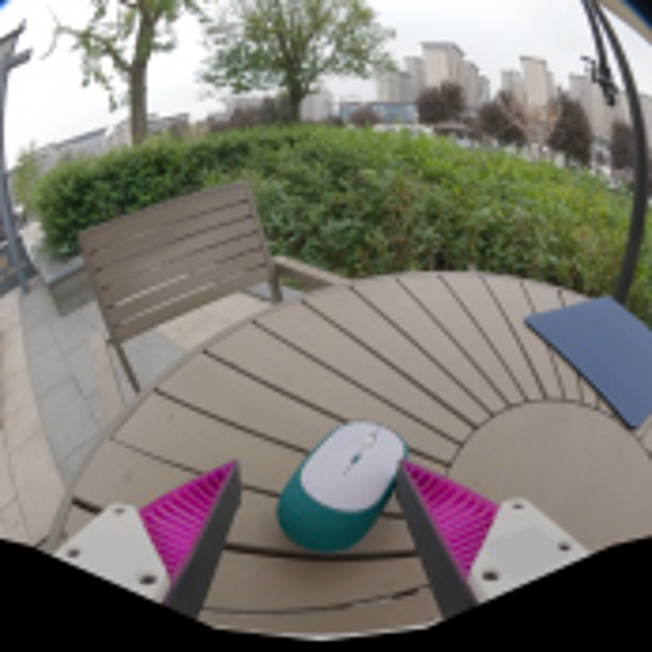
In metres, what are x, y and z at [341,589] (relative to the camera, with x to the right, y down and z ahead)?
(0.009, 0.144, 0.138)

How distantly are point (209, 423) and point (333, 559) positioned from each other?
147 millimetres

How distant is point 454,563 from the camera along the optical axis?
69 millimetres

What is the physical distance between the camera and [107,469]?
202mm

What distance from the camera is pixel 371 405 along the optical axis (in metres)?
0.261

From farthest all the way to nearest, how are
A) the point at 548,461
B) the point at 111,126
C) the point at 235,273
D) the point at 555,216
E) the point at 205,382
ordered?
the point at 111,126 → the point at 555,216 → the point at 235,273 → the point at 205,382 → the point at 548,461

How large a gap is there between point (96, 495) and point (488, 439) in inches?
12.12

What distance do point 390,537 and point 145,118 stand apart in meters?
4.812

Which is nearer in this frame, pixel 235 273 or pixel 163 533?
pixel 163 533

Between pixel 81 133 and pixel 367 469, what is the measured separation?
5.492 metres

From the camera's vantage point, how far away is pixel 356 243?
1945 millimetres

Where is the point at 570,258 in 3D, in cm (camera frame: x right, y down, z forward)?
(108.7, -31.6, 113.6)

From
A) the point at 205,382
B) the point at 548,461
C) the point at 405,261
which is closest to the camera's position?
the point at 548,461

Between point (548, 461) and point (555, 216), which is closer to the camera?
point (548, 461)

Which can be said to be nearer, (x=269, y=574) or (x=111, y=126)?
(x=269, y=574)

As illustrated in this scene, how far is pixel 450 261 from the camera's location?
1.640 metres

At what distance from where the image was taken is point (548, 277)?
123.9cm

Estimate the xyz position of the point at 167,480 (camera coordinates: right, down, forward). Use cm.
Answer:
(-11.5, 11.1, 20.0)

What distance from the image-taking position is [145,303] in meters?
0.680

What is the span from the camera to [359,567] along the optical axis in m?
0.149

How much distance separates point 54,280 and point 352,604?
270.7cm

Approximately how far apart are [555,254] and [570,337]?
1190mm

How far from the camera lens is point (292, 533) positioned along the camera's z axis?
0.151 m
